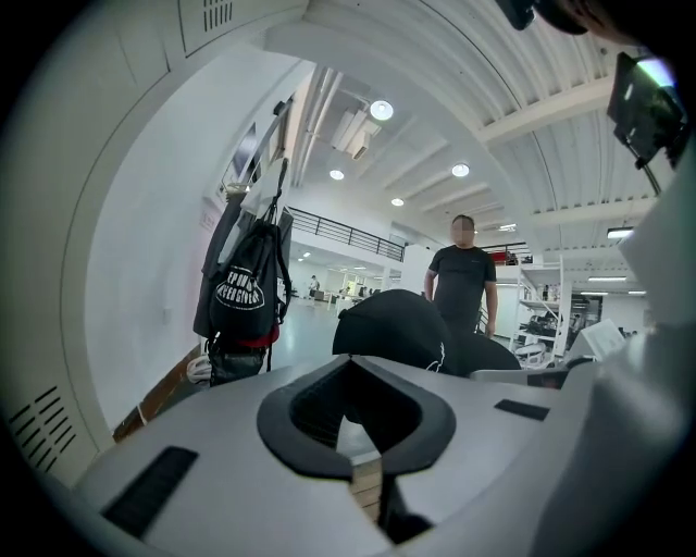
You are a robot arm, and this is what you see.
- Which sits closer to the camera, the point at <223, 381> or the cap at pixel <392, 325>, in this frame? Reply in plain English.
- The cap at pixel <392, 325>.
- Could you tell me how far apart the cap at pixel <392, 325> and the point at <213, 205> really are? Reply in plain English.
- Close to 1.47 m.
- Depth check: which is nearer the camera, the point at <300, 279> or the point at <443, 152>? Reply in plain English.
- The point at <443, 152>, it seems.
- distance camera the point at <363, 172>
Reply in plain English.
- I'd say 6.05 m.
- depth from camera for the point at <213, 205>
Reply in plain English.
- It's 0.98 m away.
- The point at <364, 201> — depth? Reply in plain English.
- Depth: 6.78 m.
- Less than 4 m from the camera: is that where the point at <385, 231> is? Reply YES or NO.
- NO.
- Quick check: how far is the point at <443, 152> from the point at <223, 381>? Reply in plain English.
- Approximately 6.94 m.
